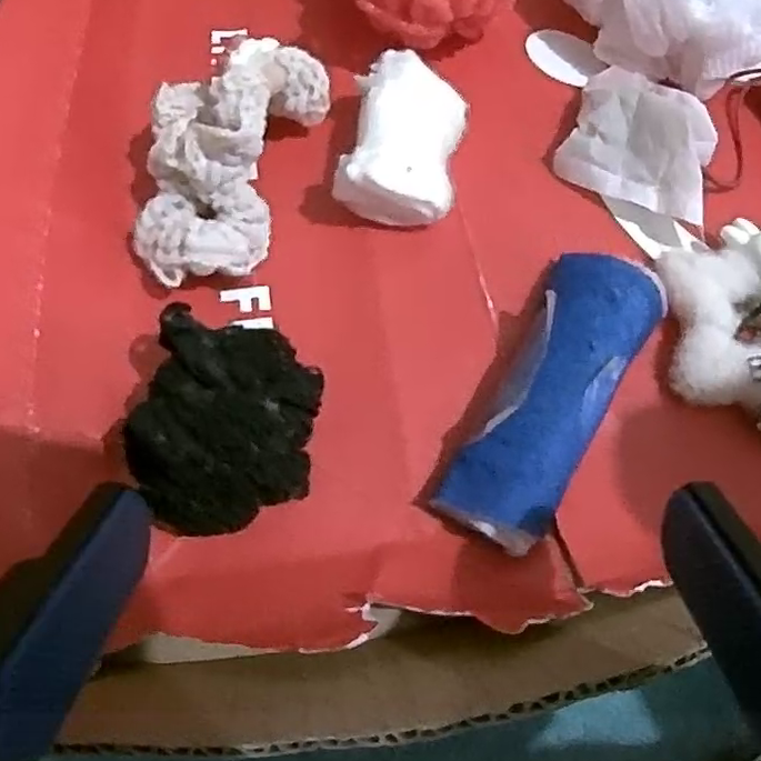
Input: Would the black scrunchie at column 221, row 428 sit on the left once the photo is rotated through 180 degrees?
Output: no
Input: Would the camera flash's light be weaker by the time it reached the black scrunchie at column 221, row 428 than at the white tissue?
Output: no
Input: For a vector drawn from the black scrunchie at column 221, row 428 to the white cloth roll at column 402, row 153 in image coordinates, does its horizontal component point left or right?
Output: right
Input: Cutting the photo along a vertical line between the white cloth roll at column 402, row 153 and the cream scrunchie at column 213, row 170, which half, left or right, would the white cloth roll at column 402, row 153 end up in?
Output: right
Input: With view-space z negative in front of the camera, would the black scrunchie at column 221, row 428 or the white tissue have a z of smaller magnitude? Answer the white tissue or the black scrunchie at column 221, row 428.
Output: the black scrunchie
